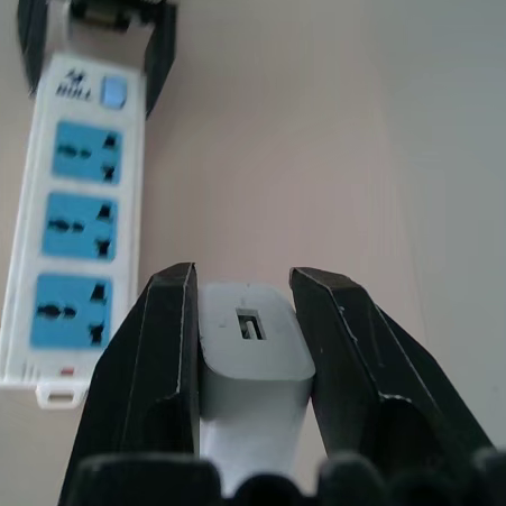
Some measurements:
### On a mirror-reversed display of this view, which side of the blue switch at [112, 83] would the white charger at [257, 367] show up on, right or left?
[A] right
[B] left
[B] left

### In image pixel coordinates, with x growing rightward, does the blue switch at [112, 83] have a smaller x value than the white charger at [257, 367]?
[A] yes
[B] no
[A] yes

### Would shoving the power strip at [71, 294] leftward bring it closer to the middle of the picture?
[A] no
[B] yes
[A] no

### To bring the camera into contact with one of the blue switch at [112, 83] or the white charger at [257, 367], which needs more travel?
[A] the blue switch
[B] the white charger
[A] the blue switch

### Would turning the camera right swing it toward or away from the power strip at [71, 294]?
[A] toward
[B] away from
[B] away from

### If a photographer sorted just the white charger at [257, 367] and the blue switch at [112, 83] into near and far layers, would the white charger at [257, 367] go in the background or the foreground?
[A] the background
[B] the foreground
[B] the foreground

